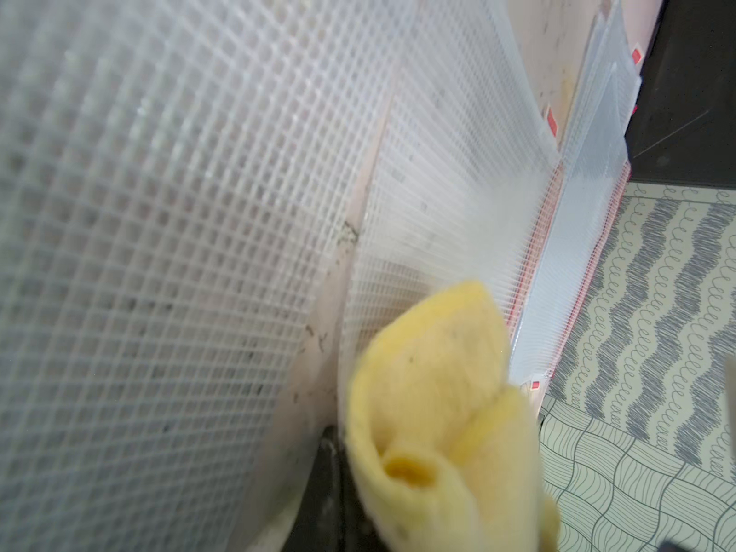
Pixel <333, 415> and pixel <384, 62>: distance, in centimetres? The direct distance between pixel <333, 415> and pixel <384, 62> works out to 9.0cm.
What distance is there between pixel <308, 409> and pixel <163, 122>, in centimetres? The real-world distance between pixel <308, 409> and pixel <163, 122> is approximately 7.0cm.
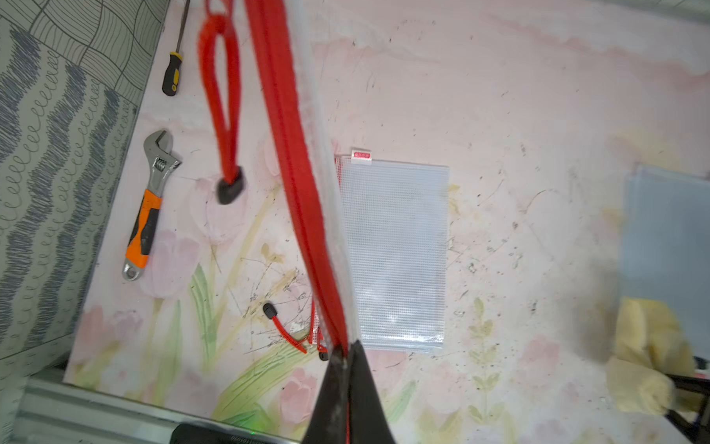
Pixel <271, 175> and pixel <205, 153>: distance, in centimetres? The direct distance between pixel <271, 175> and pixel <205, 153> works out to 10.5cm.
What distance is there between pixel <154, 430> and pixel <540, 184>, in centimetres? The real-world distance between pixel <154, 430> and pixel <540, 184> is approximately 64.7cm.
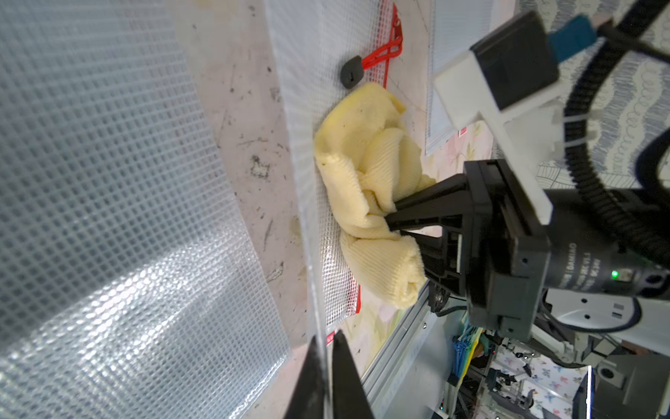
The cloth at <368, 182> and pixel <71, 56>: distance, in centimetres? The direct distance between the cloth at <368, 182> and pixel <71, 56> works out to 13.9cm.
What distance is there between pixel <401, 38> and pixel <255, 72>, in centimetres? The real-world distance between pixel <401, 38> and pixel <255, 72> is approximately 13.5cm.
